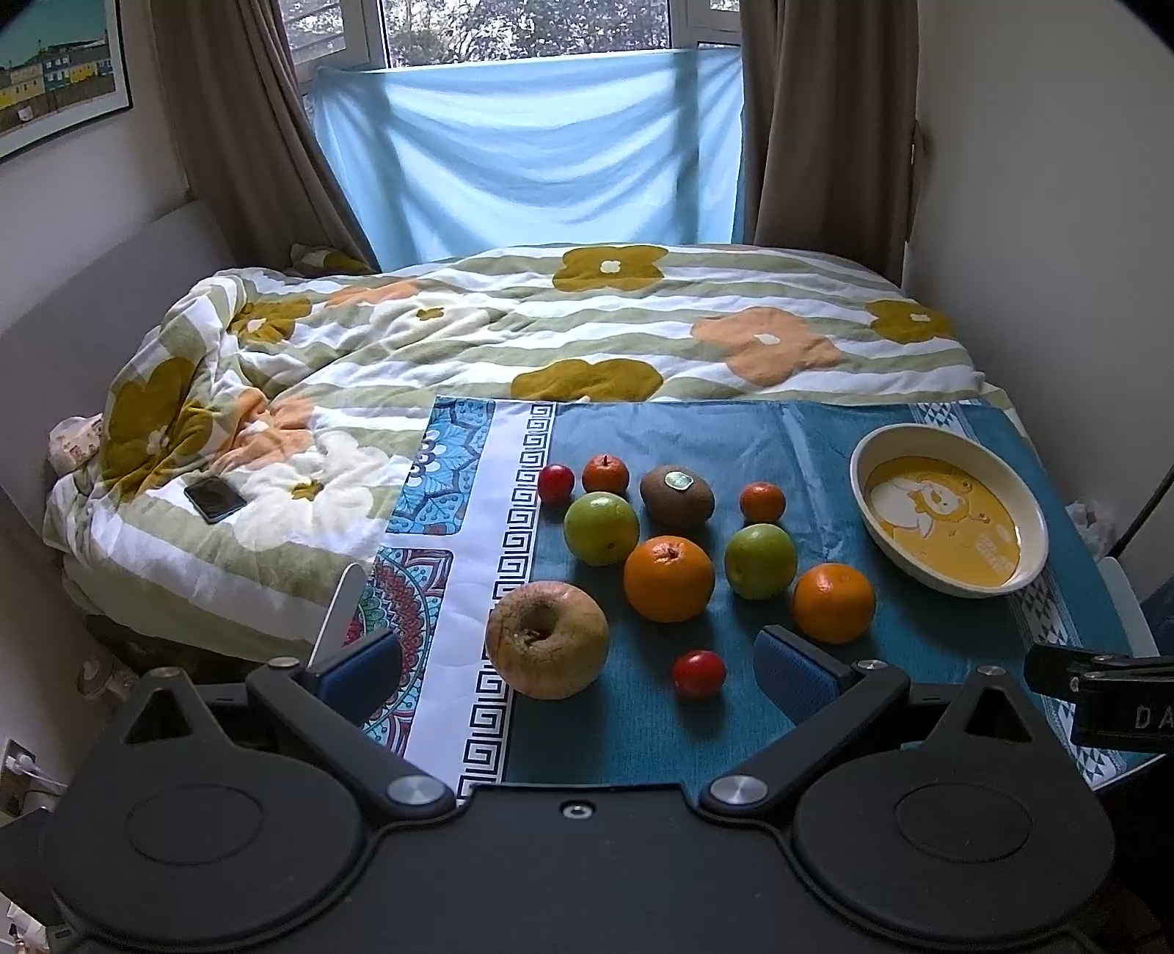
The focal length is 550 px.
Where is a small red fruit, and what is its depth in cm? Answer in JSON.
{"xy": [698, 674], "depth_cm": 31.8}
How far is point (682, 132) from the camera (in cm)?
136.0
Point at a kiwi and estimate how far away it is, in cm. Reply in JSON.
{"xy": [676, 495], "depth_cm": 41.1}
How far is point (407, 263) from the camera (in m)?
1.662
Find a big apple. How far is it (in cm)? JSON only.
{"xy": [547, 638], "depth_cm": 31.0}
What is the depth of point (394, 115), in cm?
129.5
